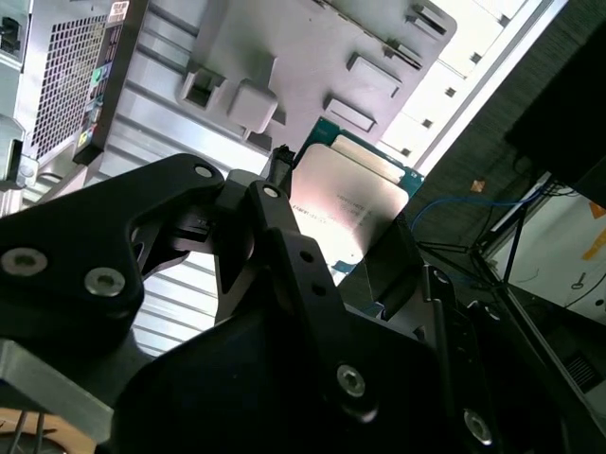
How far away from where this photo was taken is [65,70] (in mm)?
274

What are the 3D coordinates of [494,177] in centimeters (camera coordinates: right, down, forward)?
(71.1, -17.3, 137.3)

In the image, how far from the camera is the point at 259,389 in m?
0.065

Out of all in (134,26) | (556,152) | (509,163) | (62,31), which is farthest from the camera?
(509,163)

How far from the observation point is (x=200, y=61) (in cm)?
37.1

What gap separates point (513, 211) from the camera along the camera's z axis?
1.212 m

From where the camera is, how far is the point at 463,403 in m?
0.075

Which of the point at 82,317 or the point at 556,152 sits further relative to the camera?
the point at 556,152

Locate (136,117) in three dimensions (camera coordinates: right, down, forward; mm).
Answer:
(-178, -115, 402)

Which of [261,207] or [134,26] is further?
[134,26]

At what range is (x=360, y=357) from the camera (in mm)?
71

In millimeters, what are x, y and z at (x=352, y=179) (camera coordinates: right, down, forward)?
(20, -18, 151)

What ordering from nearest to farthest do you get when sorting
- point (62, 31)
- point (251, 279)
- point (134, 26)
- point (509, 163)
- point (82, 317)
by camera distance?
1. point (82, 317)
2. point (251, 279)
3. point (62, 31)
4. point (134, 26)
5. point (509, 163)

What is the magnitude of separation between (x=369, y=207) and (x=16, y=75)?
226 millimetres

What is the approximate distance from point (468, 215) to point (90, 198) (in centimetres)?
155.3

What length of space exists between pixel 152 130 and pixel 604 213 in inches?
59.58

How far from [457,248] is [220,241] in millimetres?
1543

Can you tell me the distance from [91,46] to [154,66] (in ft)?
0.253

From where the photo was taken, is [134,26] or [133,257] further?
[134,26]

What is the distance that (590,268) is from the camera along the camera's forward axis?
1.445 metres

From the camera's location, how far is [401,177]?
0.506ft

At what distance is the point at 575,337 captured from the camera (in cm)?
161.4
